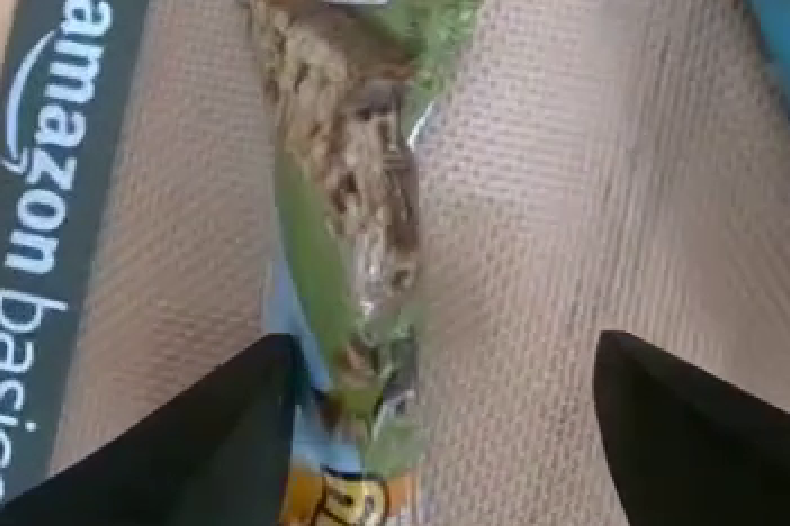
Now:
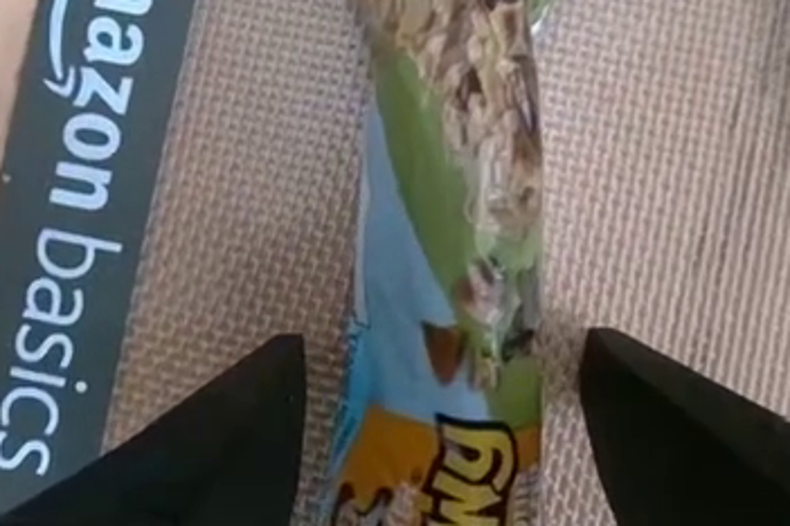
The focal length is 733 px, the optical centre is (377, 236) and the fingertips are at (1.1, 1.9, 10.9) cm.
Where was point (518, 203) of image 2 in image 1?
[391, 285]
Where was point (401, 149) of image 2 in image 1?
[290, 238]
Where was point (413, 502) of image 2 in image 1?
out of view
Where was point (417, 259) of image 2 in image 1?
[304, 333]
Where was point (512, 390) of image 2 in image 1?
[382, 445]
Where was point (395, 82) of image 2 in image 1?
[286, 181]
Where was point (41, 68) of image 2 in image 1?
out of view
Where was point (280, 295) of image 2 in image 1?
[201, 349]
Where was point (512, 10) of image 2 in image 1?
[385, 121]
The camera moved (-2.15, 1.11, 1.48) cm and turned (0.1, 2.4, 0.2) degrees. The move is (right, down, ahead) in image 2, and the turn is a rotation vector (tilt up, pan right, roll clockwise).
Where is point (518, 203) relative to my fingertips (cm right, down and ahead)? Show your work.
Match in image 1: (391, 285)
Lens distortion: small
Corrected for the turn = (391, 285) rotated by (-0.1, -2.4, -0.2) degrees = (360, 286)
Shift in x = 360 − 518 = -158 px
Pixels from centre = 360 − 377 = -17 px
Depth = (focal length × move right − pixels from centre × move ahead) / shift = (733 × (-2.15) − (-17) × 1.48) / (-158) = (-1575.95 − (-25.16)) / (-158) = -1550.79 / (-158) = 9.8 cm
Right of the camera = (x − centre x) × depth / focal length = (518 − 377) × 9.8 / 733 = 1.9 cm
Down from the camera = (y − centre y) × depth / focal length = (203 − 236) × 9.8 / 733 = -0.4 cm
Offset = (right, down, depth) − fingertips = (1.9, -0.4, 9.8) − (1.1, 1.9, 10.9) = (0.8, -2.3, -1.1) cm
Between the fingers? no
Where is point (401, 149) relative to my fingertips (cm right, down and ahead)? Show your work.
Match in image 1: (290, 238)
Lens distortion: small
Corrected for the turn = (290, 238) rotated by (-0.1, -2.4, -0.2) degrees = (259, 240)
Shift in x = 259 − 401 = -142 px
Pixels from centre = 259 − 377 = -118 px
Depth = (focal length × move right − pixels from centre × move ahead) / shift = (733 × (-2.15) − (-118) × 1.48) / (-142) = (-1575.95 − (-174.64)) / (-142) = -1401.31 / (-142) = 9.9 cm
Right of the camera = (x − centre x) × depth / focal length = (401 − 377) × 9.9 / 733 = 0.3 cm
Down from the camera = (y − centre y) × depth / focal length = (149 − 236) × 9.9 / 733 = -1.2 cm
Offset = (right, down, depth) − fingertips = (0.3, -1.2, 9.9) − (1.1, 1.9, 10.9) = (-0.8, -3.1, -1.0) cm
Between the fingers? no
